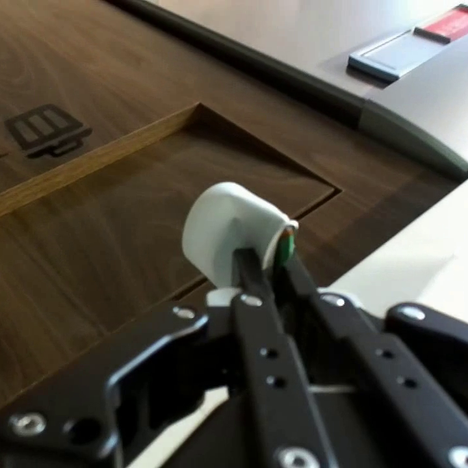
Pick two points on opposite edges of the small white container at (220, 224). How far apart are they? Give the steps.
True span ≈ 3.5 cm
Opposite edges: (202, 273), (262, 199)
Span in pixels = √((262 - 202)² + (273 - 199)²) = 95 px
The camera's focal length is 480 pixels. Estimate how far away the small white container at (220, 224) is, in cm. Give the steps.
Distance = focal length × true span / span in pixels = 480 × 3.5 / 95 = 17.7 cm
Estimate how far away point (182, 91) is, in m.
0.429
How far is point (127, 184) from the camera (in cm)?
36.1
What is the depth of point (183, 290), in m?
0.282
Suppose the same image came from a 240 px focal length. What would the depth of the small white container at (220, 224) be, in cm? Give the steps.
Distance = focal length × true span / span in pixels = 240 × 3.5 / 95 = 8.8 cm
